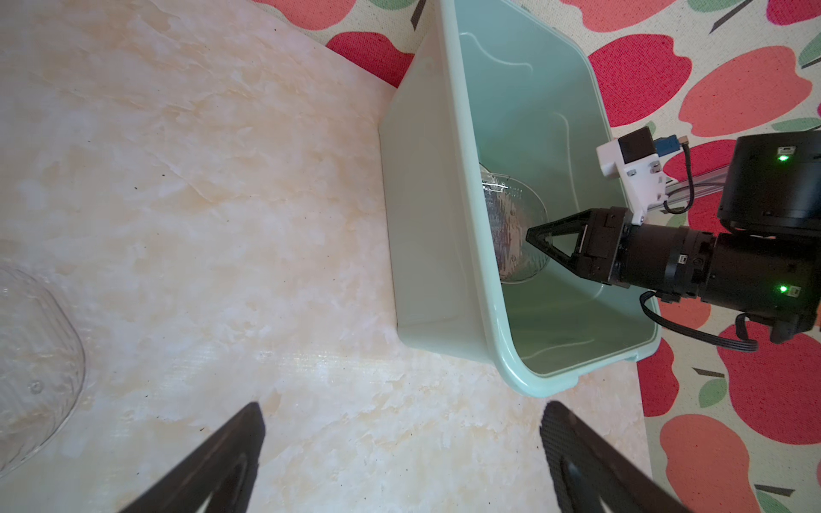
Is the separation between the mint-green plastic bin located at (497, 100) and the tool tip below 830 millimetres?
Yep
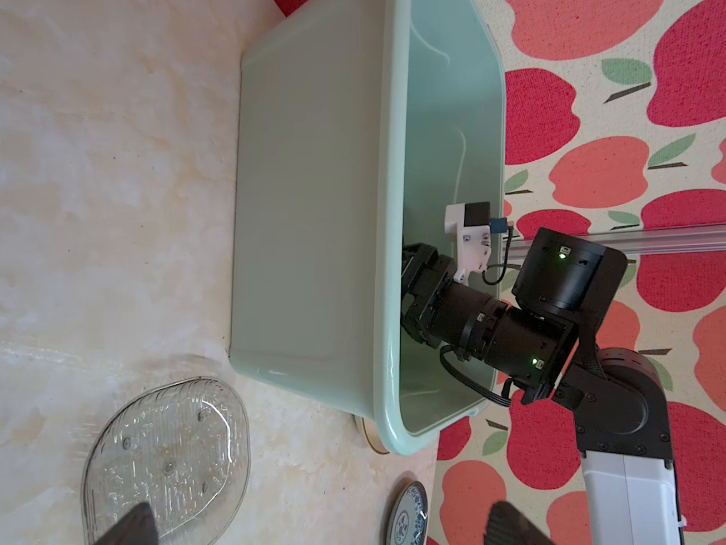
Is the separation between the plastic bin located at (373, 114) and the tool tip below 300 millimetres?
Yep
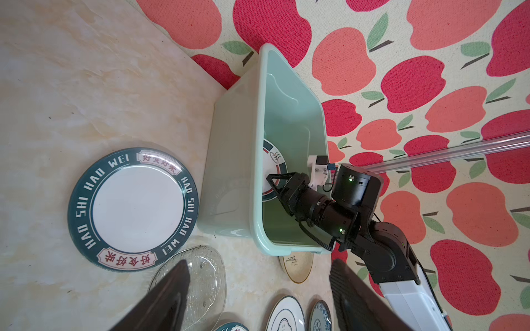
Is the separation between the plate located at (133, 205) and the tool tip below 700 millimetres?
Yep
